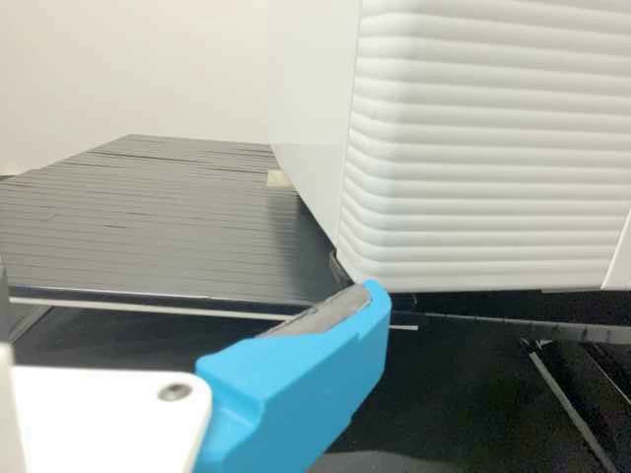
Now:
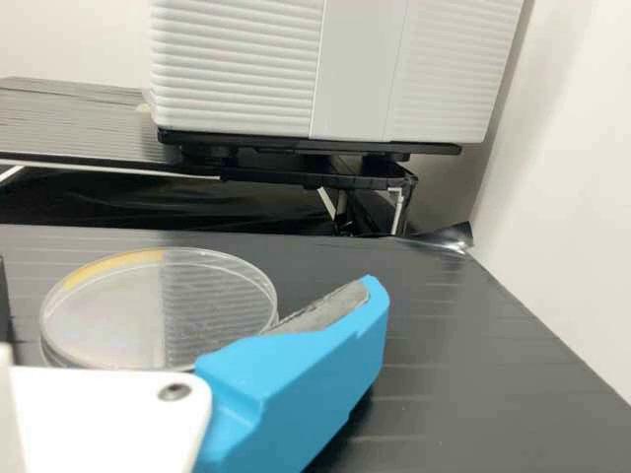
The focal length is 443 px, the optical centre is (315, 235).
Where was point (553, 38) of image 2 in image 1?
out of view
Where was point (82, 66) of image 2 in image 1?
[199, 119]
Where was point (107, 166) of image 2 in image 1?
[260, 312]
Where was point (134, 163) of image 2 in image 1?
[297, 307]
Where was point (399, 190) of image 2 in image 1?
out of view
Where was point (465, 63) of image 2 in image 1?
out of view
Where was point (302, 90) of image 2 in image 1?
[606, 222]
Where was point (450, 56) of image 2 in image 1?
out of view
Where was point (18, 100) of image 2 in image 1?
[136, 174]
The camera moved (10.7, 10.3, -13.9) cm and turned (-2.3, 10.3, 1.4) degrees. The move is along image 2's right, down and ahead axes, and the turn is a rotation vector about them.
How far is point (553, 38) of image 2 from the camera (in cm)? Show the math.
Same point in image 1: out of view, so can't triangulate
Depth ≈ 38.5 cm
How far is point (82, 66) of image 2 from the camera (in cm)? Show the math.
Same point in image 1: (199, 119)
Lens distortion: small
Without the rotation = (199, 119) rotated by (2.3, -10.3, -1.4) degrees = (103, 95)
Disparity in y = 95 - 66 = 29 px
Pixels from centre = 95 - 235 = -140 px
Depth = (focal length · move down - pixels from centre · move ahead) / disparity = (443 · 10.3 - (-140) · (-13.9)) / 29 = (4562.9 - 1946) / 29 = 2616.9 / 29 = 90.2 cm
